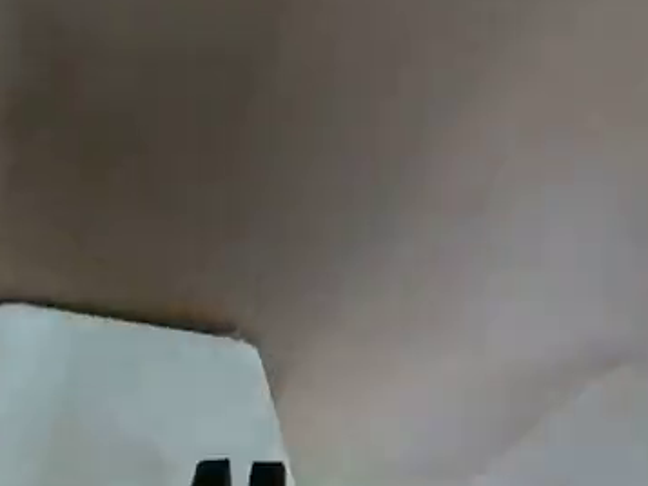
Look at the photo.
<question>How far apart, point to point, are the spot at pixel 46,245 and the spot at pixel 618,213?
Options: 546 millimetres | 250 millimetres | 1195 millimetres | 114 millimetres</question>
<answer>250 millimetres</answer>
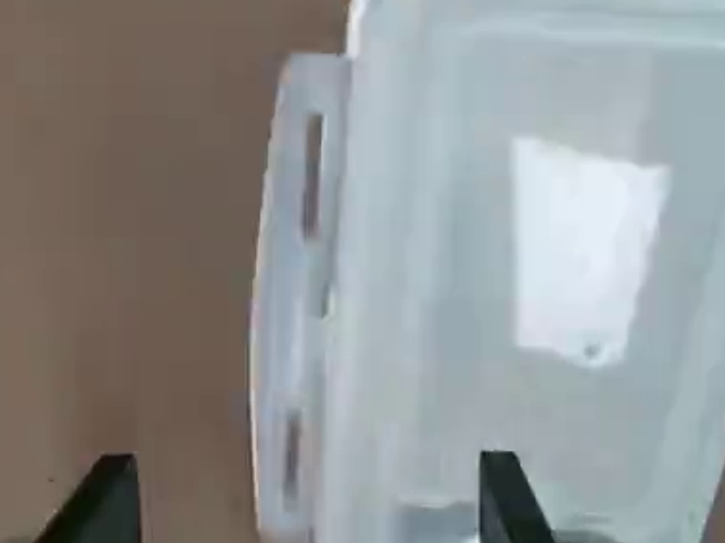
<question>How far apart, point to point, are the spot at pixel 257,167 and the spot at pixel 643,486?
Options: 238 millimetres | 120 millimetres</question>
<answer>238 millimetres</answer>
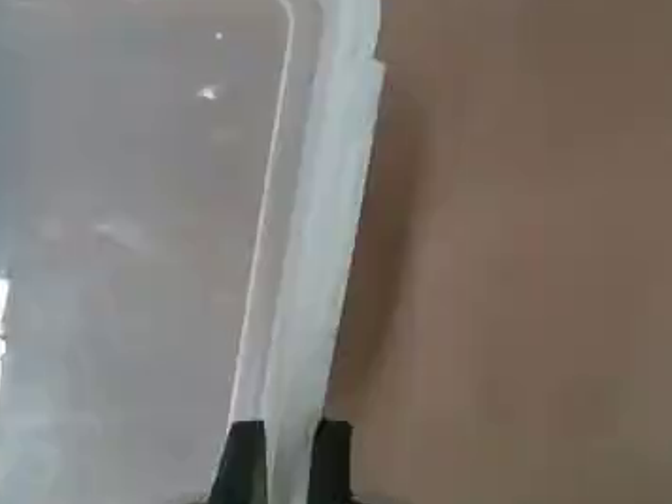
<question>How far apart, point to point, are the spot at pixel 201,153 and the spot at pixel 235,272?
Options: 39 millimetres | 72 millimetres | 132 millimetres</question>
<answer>39 millimetres</answer>
